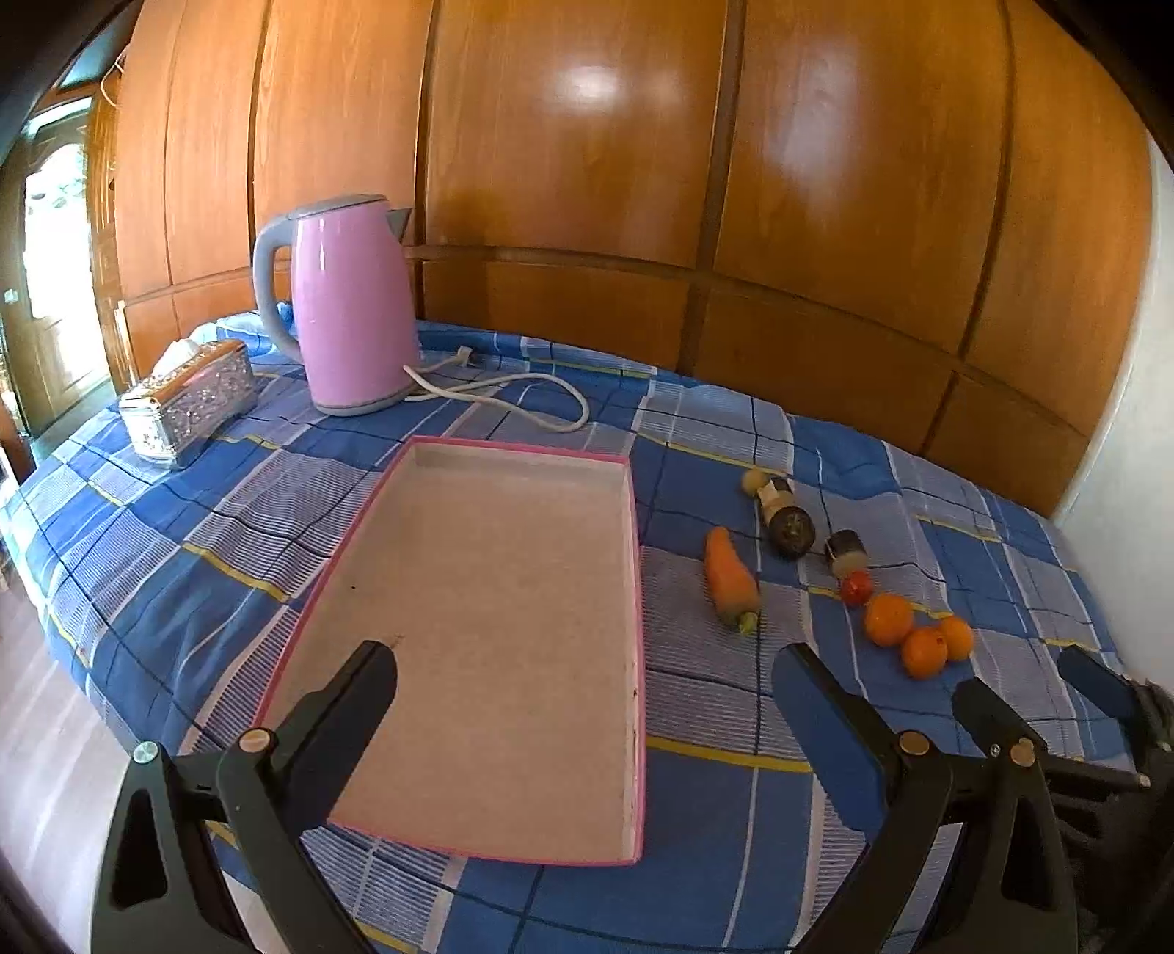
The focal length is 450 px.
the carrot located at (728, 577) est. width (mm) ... 34
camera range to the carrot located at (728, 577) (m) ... 0.29
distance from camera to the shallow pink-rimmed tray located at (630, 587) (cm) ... 27
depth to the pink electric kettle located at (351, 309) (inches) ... 15
